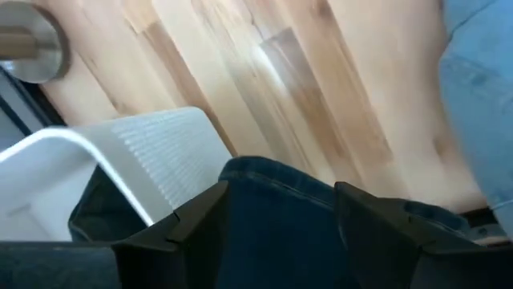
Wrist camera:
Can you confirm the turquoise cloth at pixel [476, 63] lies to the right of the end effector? Yes
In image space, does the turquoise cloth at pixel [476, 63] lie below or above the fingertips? Above
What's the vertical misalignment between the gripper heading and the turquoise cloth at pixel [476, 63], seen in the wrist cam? Up by 4.8 cm
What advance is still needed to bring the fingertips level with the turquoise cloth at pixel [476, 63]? 12.7 cm
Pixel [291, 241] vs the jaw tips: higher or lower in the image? Lower
